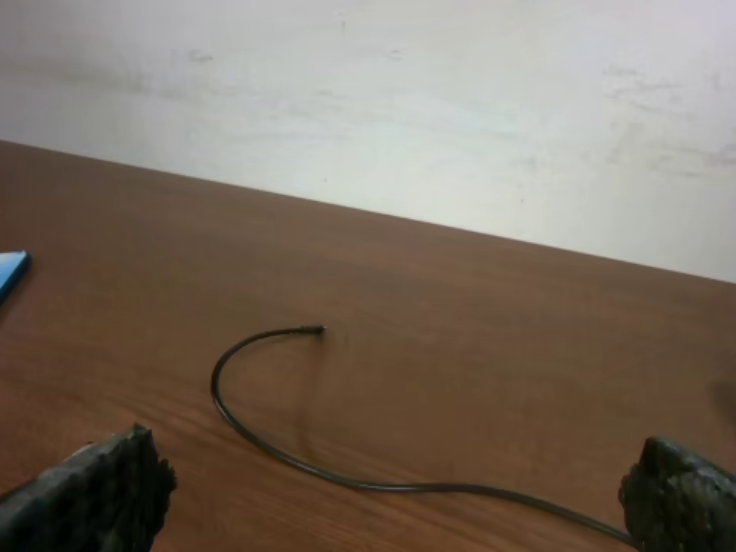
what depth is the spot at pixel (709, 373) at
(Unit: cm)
39.4 cm
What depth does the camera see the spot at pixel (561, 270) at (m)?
0.552 m
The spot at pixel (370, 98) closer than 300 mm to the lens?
No
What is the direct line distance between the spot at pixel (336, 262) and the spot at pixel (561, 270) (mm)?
254 mm
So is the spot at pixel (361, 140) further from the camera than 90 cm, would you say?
No
